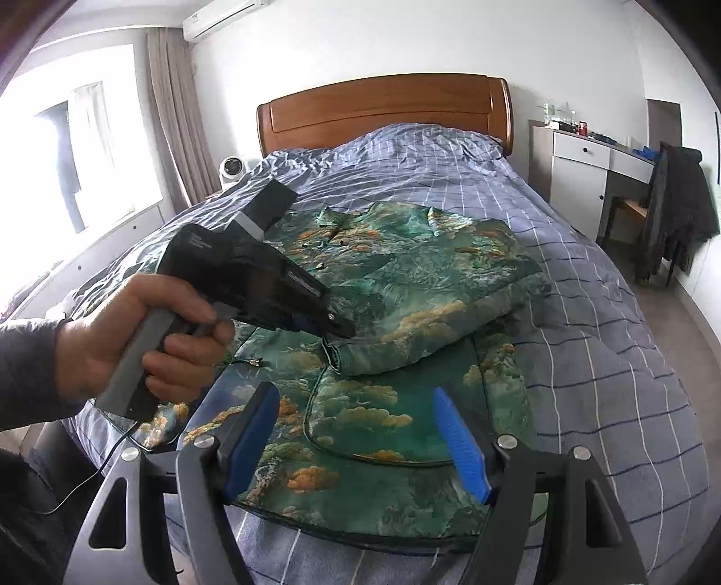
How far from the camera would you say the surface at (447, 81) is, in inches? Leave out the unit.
48.9
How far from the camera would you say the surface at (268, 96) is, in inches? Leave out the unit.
65.5
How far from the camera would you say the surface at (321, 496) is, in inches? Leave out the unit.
5.7
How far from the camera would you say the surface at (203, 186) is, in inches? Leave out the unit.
84.2
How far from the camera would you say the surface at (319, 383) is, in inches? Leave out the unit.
9.0
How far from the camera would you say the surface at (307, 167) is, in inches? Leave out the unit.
55.6
